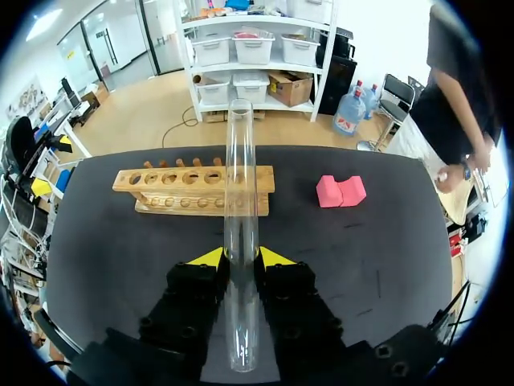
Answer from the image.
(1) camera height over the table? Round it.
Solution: 0.26 metres
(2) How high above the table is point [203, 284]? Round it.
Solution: 0.17 metres
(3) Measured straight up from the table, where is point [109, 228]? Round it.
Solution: 0.00 metres
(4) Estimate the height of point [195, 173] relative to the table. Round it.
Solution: 0.08 metres
